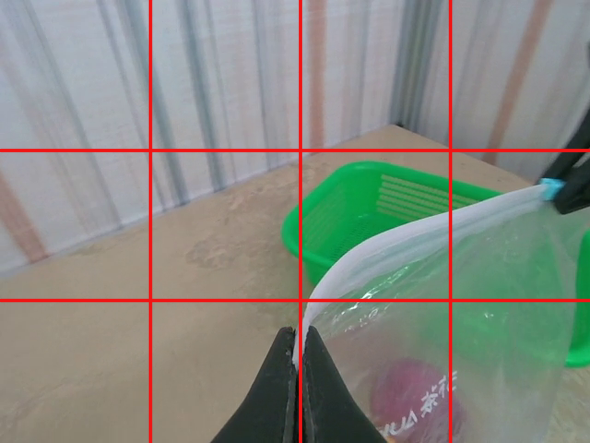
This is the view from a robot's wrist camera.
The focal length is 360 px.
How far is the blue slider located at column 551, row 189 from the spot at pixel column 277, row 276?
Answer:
Approx. 40.6 cm.
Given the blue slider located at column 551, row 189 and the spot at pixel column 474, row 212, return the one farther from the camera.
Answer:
The blue slider located at column 551, row 189.
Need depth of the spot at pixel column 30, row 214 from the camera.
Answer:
Approx. 57.6 cm.
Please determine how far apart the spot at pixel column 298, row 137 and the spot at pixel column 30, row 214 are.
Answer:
Approx. 53.9 cm.
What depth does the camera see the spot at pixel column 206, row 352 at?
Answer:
Approx. 45.0 cm.
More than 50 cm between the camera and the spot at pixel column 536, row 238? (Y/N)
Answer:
N.
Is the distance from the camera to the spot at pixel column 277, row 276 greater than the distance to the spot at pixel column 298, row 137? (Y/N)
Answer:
N.
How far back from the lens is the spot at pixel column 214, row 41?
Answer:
Approx. 61.9 cm.
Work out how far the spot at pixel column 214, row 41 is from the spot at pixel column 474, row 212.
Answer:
Approx. 60.2 cm.
